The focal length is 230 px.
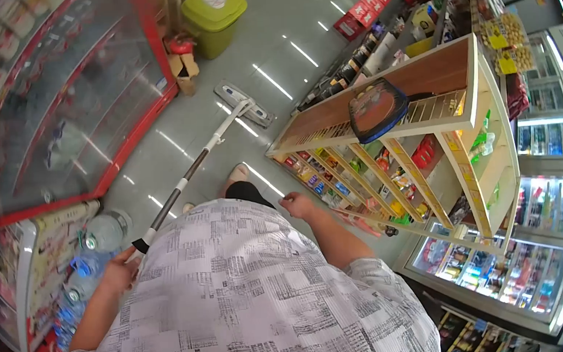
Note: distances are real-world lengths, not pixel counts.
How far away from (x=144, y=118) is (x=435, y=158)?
4.975ft

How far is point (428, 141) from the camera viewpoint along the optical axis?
2.074ft

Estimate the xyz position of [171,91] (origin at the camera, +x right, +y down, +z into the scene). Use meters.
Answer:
(-0.678, -0.519, 1.193)

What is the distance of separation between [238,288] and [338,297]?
121mm

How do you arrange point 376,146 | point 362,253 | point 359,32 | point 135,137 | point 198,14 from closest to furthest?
point 362,253 < point 376,146 < point 198,14 < point 135,137 < point 359,32

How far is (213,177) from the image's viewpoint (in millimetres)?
1484

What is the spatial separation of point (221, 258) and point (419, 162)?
2.220 feet

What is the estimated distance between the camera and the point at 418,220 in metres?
0.912

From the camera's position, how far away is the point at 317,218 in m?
0.621

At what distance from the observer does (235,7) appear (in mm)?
931

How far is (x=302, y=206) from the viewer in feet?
2.214

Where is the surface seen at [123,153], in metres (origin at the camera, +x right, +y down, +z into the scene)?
(-1.074, -0.145, 1.252)

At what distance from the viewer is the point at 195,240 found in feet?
1.015

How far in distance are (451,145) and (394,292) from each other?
369 mm

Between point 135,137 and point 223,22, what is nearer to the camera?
point 223,22

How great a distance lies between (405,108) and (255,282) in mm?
486

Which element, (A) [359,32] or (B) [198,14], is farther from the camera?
(A) [359,32]

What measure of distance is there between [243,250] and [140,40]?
0.893 metres

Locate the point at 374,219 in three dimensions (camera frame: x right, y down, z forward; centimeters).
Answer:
(59.3, 28.2, 133.2)

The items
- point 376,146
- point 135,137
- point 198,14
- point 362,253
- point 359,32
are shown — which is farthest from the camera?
point 359,32

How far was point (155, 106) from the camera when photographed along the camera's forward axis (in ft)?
3.812

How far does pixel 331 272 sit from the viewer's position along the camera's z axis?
28.4 cm

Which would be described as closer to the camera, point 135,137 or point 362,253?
point 362,253
